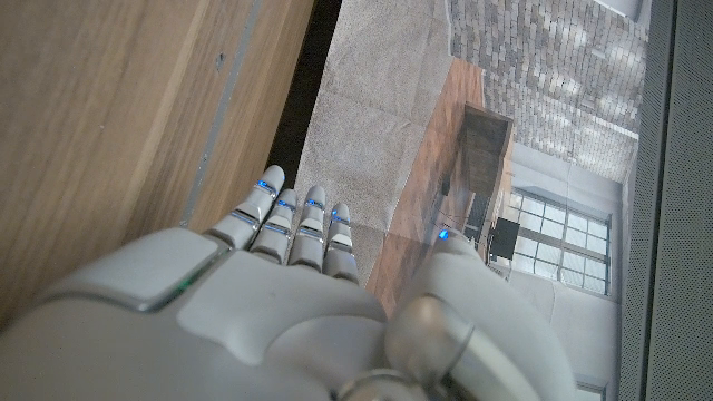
Input: Depth of the table at <111, 123> from the viewer? Use inches. A rough figure will do. Spell it out.
Output: Five inches.
Input: How far from the camera would you say the spot at pixel <162, 225> is? Use inches. A rough figure will do. Spell it out.
Output: Eight inches.
Input: What's the camera's distance to the spot at pixel <241, 67>? Use inches. A rough figure will do. Spell it out.
Output: Eleven inches.
Input: Identify whichever of the spot at pixel <621, 372> and the spot at pixel <146, 215> lies farther from the camera.
Output: The spot at pixel <621, 372>.
